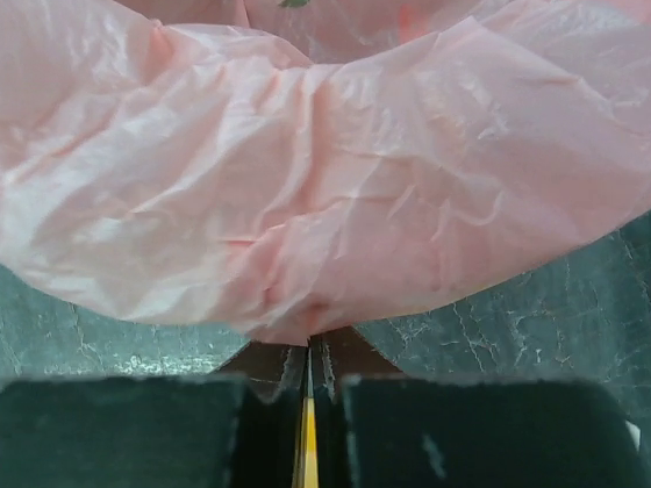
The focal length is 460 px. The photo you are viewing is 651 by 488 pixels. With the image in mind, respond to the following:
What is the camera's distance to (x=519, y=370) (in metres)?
0.298

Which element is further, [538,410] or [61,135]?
[61,135]

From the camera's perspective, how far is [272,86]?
8.3 centimetres

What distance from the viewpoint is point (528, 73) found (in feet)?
0.277

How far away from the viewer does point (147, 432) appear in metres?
0.032

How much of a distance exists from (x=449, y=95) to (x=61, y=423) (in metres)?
0.077

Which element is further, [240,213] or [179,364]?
[179,364]

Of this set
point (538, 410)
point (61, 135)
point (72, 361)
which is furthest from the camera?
point (72, 361)

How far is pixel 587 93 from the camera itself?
0.280 feet

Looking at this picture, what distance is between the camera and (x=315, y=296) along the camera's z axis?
0.273 ft

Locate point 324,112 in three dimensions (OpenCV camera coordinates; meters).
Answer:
(0.000, -0.024, 0.082)

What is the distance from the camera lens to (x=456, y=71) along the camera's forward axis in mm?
84

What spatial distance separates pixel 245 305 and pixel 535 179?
59 millimetres

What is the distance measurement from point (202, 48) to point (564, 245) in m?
0.081

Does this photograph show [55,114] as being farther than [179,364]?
No

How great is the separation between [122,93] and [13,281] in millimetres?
277

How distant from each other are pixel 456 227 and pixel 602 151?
0.032m

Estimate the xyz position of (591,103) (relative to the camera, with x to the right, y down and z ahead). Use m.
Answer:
(0.050, -0.026, 0.085)

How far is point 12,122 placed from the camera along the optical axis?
0.081m

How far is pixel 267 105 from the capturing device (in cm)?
8.2

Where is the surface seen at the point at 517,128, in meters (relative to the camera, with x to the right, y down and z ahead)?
(0.035, -0.021, 0.083)

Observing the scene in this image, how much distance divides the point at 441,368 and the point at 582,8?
0.803 ft

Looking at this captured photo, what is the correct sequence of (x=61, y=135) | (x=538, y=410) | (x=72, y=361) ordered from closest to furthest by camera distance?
(x=538, y=410) < (x=61, y=135) < (x=72, y=361)
